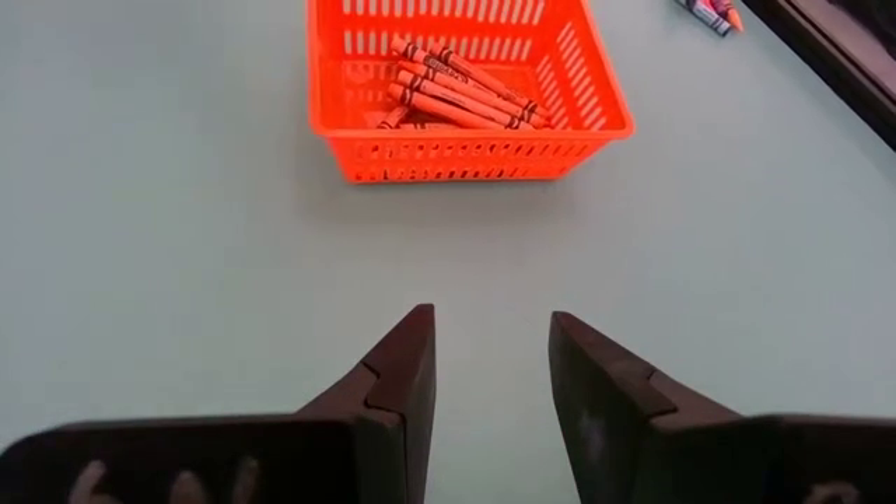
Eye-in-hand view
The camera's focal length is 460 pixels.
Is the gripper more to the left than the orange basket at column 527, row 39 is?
yes
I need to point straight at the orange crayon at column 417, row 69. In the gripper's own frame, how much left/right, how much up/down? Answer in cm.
3.1 centimetres to the left; 6.3 centimetres up
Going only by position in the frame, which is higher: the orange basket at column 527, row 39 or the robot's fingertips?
the orange basket at column 527, row 39
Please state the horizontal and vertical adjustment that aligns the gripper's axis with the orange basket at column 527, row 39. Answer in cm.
3.5 centimetres to the right; 8.1 centimetres up
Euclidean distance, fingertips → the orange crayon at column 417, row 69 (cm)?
approx. 19.5 centimetres
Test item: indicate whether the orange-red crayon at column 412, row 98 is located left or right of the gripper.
left
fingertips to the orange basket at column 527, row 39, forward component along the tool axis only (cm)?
approx. 21.4 centimetres
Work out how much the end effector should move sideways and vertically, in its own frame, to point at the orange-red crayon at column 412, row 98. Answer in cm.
3.3 centimetres to the left; 4.7 centimetres up
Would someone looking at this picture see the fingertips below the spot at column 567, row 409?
no
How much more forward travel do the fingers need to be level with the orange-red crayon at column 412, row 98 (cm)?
approx. 16.7 centimetres
